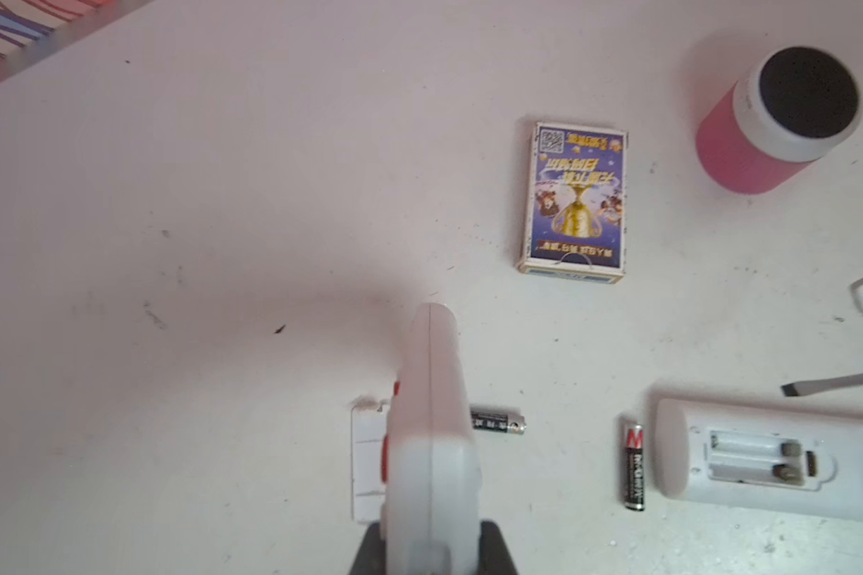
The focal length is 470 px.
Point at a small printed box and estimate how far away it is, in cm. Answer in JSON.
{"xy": [576, 188], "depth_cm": 28.7}
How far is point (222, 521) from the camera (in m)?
0.265
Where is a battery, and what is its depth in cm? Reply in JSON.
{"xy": [632, 443], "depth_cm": 26.8}
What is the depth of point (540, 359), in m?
0.281
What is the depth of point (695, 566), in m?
0.254
